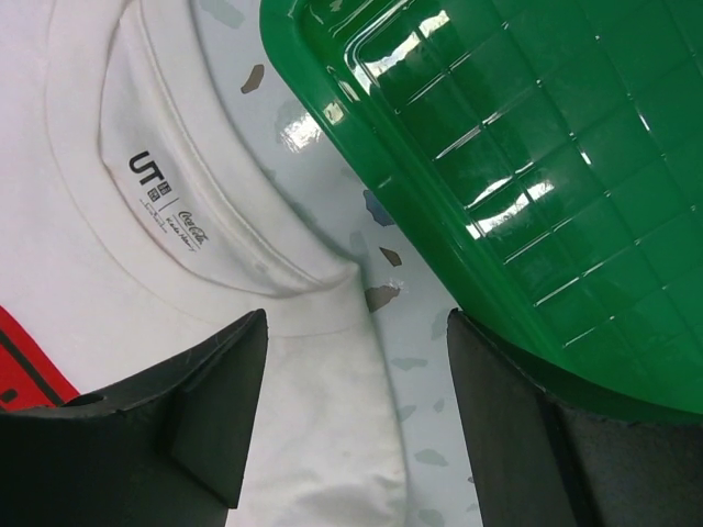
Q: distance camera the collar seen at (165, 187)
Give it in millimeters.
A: 200
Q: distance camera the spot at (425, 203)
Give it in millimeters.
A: 145
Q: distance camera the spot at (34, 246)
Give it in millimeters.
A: 215
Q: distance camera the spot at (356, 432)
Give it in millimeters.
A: 239
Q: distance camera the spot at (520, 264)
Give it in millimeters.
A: 196
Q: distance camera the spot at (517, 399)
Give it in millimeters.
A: 85
